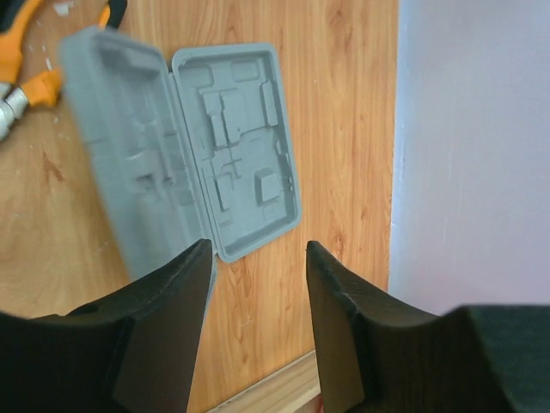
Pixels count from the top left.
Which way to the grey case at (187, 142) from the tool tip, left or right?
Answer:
left
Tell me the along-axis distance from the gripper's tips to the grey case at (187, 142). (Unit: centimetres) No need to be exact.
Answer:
15
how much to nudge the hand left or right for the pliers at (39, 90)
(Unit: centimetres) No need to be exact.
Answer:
15 to the left
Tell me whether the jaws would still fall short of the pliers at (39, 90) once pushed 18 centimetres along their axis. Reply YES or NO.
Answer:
NO
